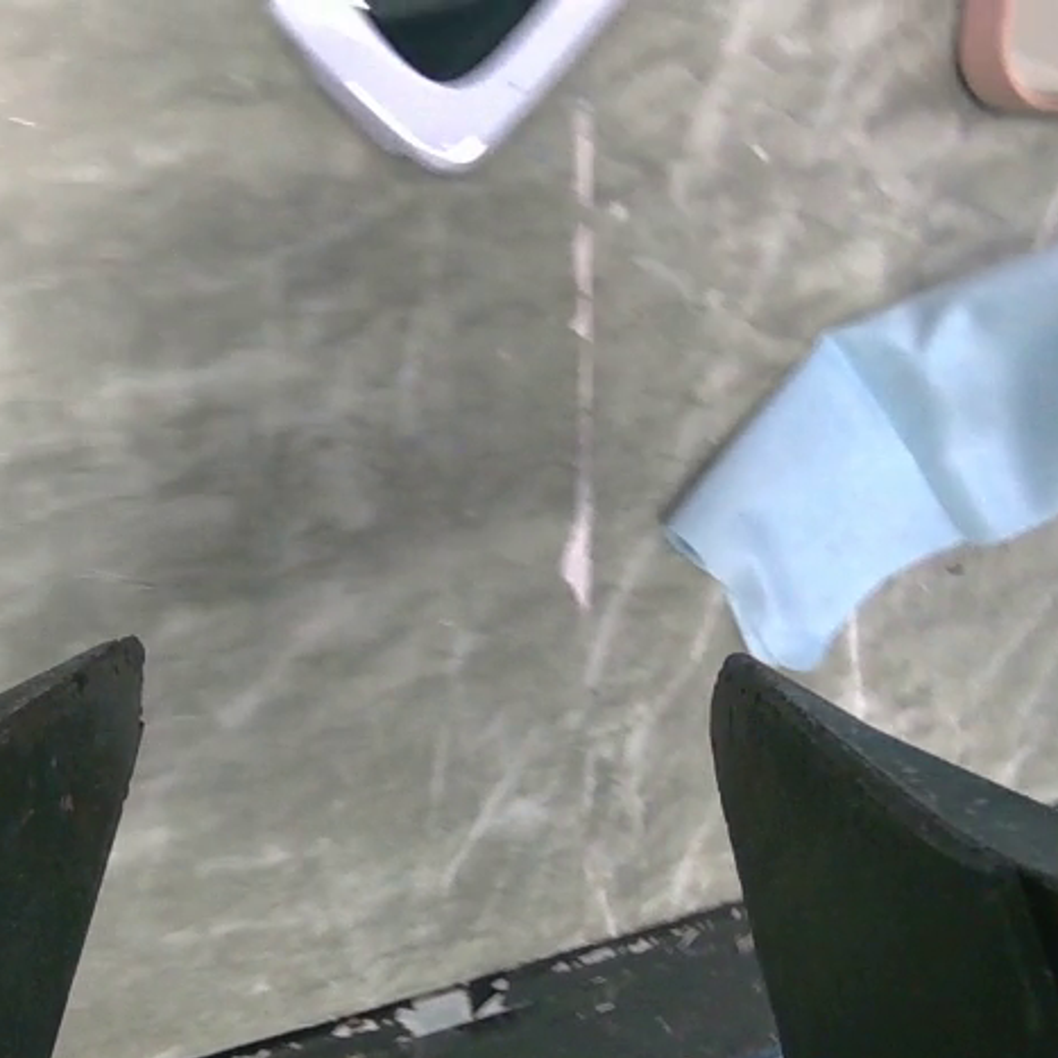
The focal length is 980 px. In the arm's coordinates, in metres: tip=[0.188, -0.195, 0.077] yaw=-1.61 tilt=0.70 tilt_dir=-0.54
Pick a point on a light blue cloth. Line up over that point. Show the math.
Light blue cloth: pixel (950, 424)
Spot straight below the gripper: (321, 548)
Error right in the image: about 0.145 m
Error up in the image: about 0.023 m
Image right, in the arm's axes = (cos(yaw), sin(yaw)) = (cos(-1.61), sin(-1.61)) = (-0.039, -0.999)
Image up, in the arm's axes = (-sin(yaw), cos(yaw)) = (0.999, -0.039)
Move = error right * image right + error up * image up = 0.145 * (-0.039, -0.999) + 0.023 * (0.999, -0.039) = (0.017, -0.146) m
New position = tip + move = (0.188, -0.195) + (0.017, -0.146) = (0.205, -0.341) m
Length of the move = sqrt(0.017^2 + (-0.146)^2) = 0.147 m
Lined up before the move (within 0.02 m)? 0.147 >= 0.02, so no
